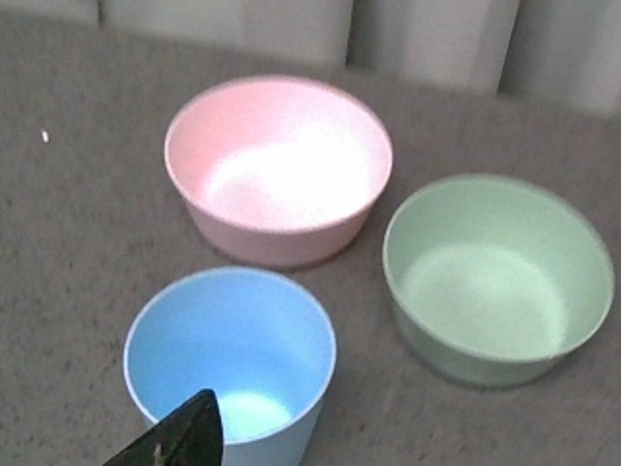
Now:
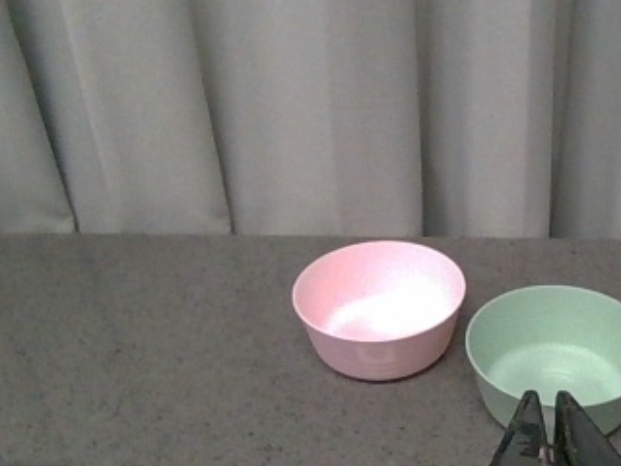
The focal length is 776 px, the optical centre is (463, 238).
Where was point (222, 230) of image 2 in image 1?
[85, 14]
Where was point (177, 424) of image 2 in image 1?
out of view
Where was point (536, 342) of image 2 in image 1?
[467, 242]
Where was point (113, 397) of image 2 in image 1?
out of view
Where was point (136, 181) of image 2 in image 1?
out of view
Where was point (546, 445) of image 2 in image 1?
on the gripper
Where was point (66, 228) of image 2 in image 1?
out of view
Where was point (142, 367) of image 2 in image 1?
out of view
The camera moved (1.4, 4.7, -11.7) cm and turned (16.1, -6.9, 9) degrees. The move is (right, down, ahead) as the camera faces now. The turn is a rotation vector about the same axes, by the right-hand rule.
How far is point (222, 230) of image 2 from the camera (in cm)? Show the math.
In image 1: (85, 14)
Lens distortion: small
Without the rotation = (85, 14) rotated by (-16.1, 6.9, -9) degrees = (193, 292)
Disparity in y = 292 - 230 = 62 px
Pixels from centre = 292 - 238 = 54 px
Depth = (focal length * move down - pixels from centre * move ahead) / disparity = (776 * 4.7 - 54 * (-11.7)) / 62 = (3647.2 - (-631.8)) / 62 = 4279 / 62 = 69.0 cm
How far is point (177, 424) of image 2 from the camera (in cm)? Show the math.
In image 1: out of view, so can't triangulate
Depth: about 48.7 cm
